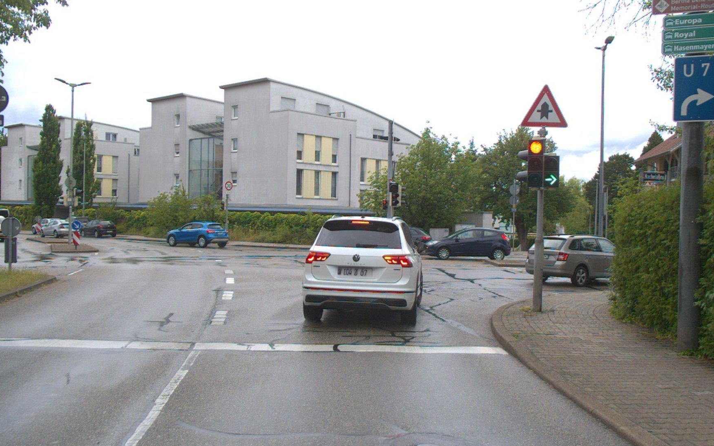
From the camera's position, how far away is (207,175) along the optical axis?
65.2m

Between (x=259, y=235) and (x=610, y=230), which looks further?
(x=259, y=235)

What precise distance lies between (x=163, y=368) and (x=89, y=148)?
66.8 meters

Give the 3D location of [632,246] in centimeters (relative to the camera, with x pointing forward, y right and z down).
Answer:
(1036, 432, 36)

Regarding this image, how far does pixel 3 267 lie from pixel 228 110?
4534 cm

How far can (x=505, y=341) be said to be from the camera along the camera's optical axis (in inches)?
355

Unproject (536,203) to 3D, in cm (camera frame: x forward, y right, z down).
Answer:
(6082, 1650, -173)

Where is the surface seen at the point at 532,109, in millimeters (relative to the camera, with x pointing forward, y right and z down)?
(12067, 3206, -1980)

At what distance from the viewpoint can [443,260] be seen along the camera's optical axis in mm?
28323

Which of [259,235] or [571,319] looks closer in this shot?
[571,319]

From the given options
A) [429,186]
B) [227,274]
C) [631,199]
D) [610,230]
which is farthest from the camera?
[429,186]

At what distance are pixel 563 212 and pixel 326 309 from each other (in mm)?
55383

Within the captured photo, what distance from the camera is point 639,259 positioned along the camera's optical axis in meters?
10.1

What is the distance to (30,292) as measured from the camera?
1276cm

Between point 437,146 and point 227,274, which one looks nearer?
point 227,274

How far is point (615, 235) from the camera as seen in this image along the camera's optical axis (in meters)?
11.6

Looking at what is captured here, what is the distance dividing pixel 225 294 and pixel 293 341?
5.19m

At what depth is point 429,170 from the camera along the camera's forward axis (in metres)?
38.4

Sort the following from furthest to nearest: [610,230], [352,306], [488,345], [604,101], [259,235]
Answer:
[259,235]
[604,101]
[610,230]
[352,306]
[488,345]

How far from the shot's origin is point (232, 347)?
8.25 m

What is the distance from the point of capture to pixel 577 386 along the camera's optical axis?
629cm

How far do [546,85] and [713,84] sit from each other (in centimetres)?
432

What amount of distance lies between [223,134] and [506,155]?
89.2 ft
